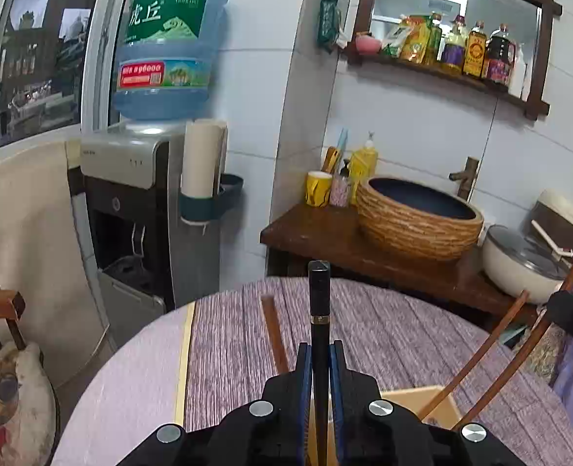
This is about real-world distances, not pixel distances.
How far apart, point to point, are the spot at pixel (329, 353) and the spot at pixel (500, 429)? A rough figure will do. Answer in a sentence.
It comes to 41 centimetres.
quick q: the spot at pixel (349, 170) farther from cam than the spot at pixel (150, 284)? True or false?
true
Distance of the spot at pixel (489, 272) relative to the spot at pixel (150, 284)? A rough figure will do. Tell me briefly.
93 centimetres
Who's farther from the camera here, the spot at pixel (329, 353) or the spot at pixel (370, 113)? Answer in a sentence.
The spot at pixel (370, 113), it's more distant.
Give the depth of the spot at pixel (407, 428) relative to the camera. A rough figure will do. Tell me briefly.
Maybe 6 centimetres.
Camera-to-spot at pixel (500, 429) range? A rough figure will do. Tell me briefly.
Approximately 28 centimetres.
